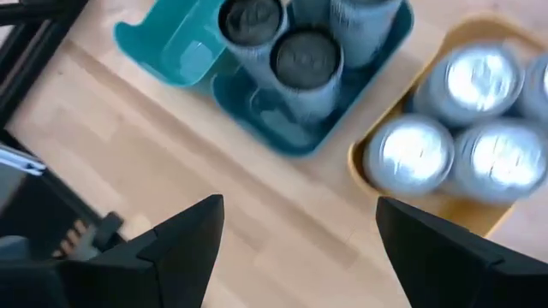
The approach-axis offset between the TCP and the shiny silver-blue soda can at <360, 17> is 14.0 centimeters.
Along the tool axis, the silver can at <409, 151> sits beyond the tool tip by 11.2 centimeters.
The gripper's vertical error to the shiny silver-blue soda can at <360, 17>, expressed in its own frame, is 8.1 centimeters up.
Relative to the end effector, the silver can at <409, 151> falls on the right.
The shiny silver-blue soda can at <360, 17> lies to the gripper's right.
